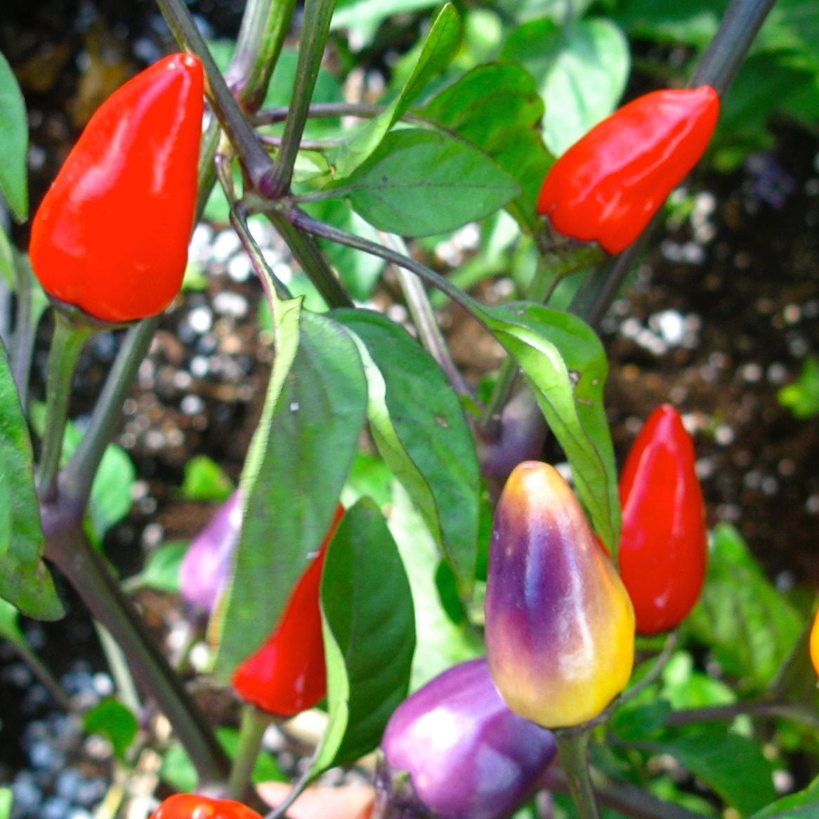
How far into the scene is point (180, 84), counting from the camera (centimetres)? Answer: I'd estimate 18.3 cm.
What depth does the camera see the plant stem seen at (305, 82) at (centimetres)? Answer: I'd say 18.2 cm.
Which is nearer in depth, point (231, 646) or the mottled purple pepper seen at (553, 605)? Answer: Point (231, 646) is closer to the camera.
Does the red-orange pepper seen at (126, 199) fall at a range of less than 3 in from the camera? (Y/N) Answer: N
